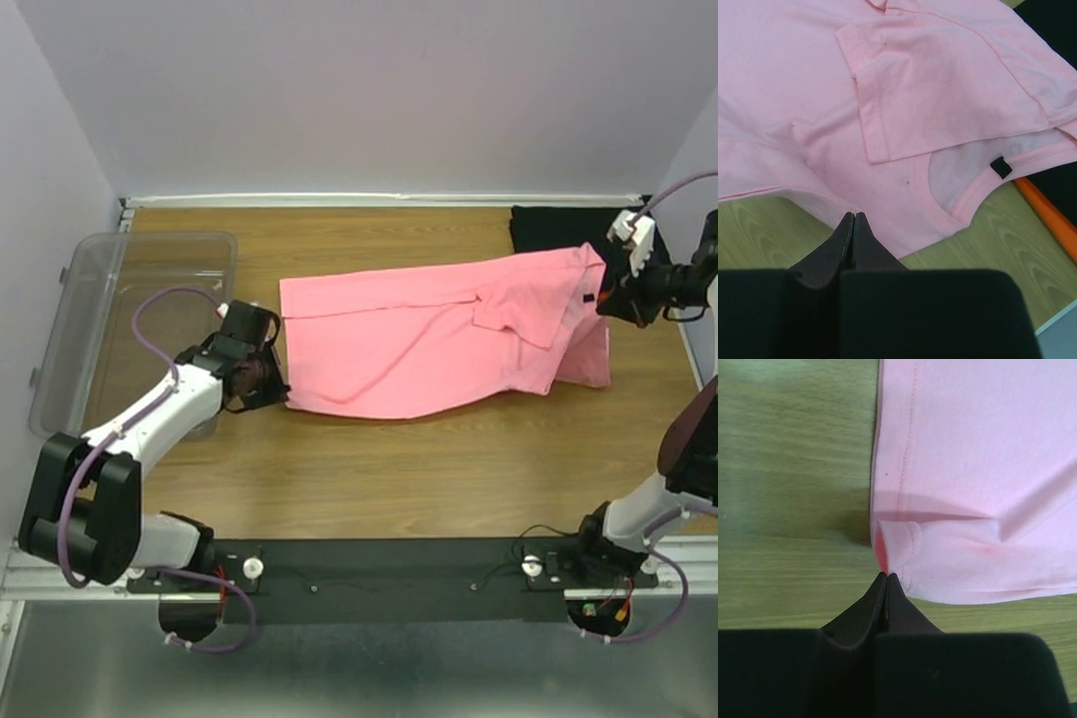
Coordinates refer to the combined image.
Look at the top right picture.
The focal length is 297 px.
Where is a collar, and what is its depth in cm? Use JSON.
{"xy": [962, 202], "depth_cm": 32.4}
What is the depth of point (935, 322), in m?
0.030
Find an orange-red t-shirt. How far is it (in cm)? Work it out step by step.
Location: (1057, 223)
Edge pixels: (1054, 235), (1069, 221)
Size in pixels = √((1069 − 1054)² + (235 − 221)²) = 21 px
Actual size ≈ 2.1 cm
Distance = focal length × actual size / size in pixels = 297 × 2.1 / 21 = 29.7 cm
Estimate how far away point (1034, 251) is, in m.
0.327
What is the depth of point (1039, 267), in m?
0.327
